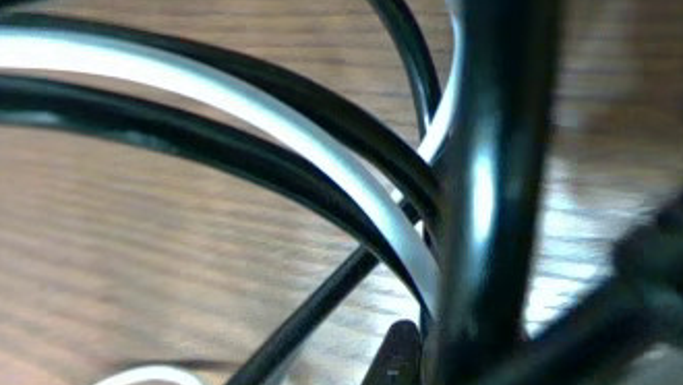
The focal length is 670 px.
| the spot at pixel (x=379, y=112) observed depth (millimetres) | 145 |
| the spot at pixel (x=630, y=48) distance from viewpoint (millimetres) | 115 |
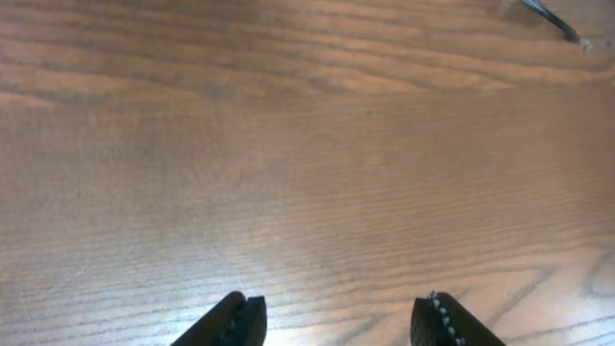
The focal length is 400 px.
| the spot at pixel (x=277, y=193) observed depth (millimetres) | 297 |
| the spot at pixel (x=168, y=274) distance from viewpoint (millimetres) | 273 |
